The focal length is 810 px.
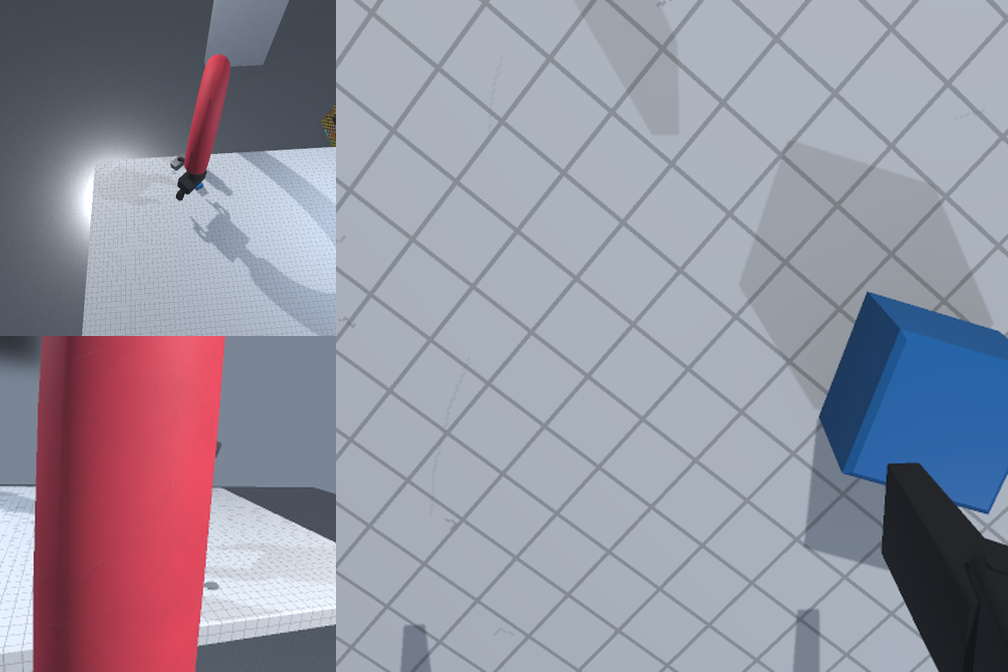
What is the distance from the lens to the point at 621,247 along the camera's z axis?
0.181m

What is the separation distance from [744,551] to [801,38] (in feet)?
0.400

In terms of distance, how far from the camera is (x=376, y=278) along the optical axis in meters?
0.184

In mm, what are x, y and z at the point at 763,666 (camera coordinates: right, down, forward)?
(24, 88, 214)

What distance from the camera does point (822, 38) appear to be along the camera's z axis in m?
0.168

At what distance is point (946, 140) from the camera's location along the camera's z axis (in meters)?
0.173

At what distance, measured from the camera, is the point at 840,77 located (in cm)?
17.0

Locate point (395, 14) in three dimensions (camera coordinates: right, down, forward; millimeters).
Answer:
(-57, -66, 167)

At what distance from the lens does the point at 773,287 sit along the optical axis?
18.4 centimetres

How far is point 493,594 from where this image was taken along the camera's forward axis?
0.684ft

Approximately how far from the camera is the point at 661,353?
0.618ft

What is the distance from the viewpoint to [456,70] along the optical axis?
170mm

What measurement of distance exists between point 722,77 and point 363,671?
0.582 ft

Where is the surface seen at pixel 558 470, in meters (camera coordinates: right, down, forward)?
(-0.028, 0.033, 0.198)

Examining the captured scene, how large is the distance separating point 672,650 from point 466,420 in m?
0.082
